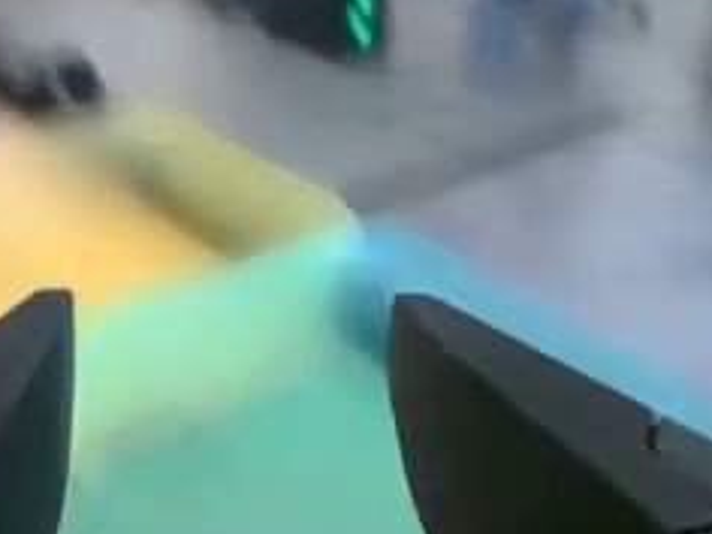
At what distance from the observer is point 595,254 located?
95.04 inches

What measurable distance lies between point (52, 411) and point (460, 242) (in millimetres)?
2347

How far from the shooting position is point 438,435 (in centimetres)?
9.7

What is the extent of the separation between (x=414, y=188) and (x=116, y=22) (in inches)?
65.62

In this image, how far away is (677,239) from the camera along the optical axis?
2508 millimetres

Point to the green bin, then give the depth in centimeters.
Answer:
(245, 508), 37.8 centimeters

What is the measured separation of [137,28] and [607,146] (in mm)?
1763

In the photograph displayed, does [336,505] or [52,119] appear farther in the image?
[52,119]

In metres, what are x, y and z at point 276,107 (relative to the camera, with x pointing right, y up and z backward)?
(-0.256, 0.506, -3.091)

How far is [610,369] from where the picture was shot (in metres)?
0.41

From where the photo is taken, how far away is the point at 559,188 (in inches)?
107.10

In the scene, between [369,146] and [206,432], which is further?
[369,146]

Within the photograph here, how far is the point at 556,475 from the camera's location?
3.08 inches

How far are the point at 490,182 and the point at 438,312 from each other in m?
2.65

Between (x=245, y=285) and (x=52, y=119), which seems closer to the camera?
(x=245, y=285)

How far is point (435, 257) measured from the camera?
1.511 feet

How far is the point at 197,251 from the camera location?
0.55 meters

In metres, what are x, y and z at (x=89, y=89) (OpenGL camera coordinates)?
(-0.208, 0.139, -0.737)
